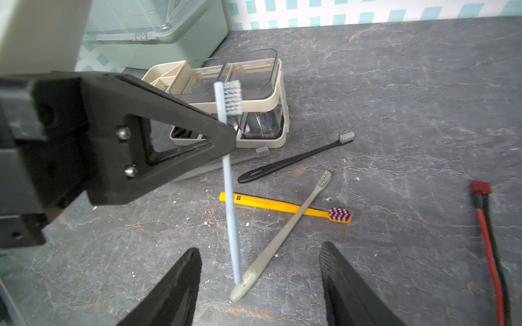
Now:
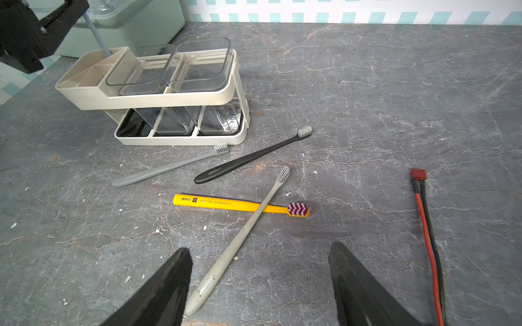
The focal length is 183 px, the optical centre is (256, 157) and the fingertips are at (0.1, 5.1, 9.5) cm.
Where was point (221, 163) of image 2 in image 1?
[262, 165]
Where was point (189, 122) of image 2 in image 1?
[234, 126]
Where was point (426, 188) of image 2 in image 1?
[490, 203]
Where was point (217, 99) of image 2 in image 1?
[264, 106]
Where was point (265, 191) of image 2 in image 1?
[305, 195]
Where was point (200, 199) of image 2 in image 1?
[243, 198]
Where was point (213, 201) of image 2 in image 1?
[255, 200]
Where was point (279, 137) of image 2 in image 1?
[319, 142]
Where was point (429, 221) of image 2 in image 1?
[493, 240]
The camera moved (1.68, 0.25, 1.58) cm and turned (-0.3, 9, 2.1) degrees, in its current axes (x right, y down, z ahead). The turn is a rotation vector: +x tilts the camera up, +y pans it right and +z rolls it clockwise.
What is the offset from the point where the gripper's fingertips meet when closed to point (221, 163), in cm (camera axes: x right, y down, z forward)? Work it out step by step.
Same point in image 1: (262, 165)
Lens distortion: small
With the camera's turn undone = (262, 165) rotated by (0.3, -9, -2.1) degrees = (233, 164)
Parallax in x = 233 - 221 = 12 px
Pixels from centre = 233 - 256 = -23 px
Depth = (focal length * move right - pixels from centre * move ahead) / parallax = (183 * 1.68 - (-23) * 1.58) / 12 = (307.44 - (-36.34)) / 12 = 343.78 / 12 = 28.6 cm
Right of the camera: about -5.4 cm
Down from the camera: about 0.8 cm
Offset = (right, down, depth) - fingertips = (-5.4, 0.8, 28.6) - (0.1, 5.1, 9.5) = (-5.5, -4.3, 19.1) cm
Between the fingers? no
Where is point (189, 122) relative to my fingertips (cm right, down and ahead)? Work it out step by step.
Same point in image 1: (234, 126)
Lens distortion: small
With the camera's turn undone = (234, 126) rotated by (0.3, -9, -2.1) degrees = (203, 125)
Parallax in x = 203 - 189 = 14 px
Pixels from centre = 203 - 256 = -53 px
Depth = (focal length * move right - pixels from centre * move ahead) / parallax = (183 * 1.68 - (-53) * 1.58) / 14 = (307.44 - (-83.74)) / 14 = 391.18 / 14 = 27.9 cm
Right of the camera: about -10.2 cm
Down from the camera: about -5.0 cm
Offset = (right, down, depth) - fingertips = (-10.2, -5.0, 27.9) - (0.1, 5.1, 9.5) = (-10.3, -10.1, 18.4) cm
Between the fingers? no
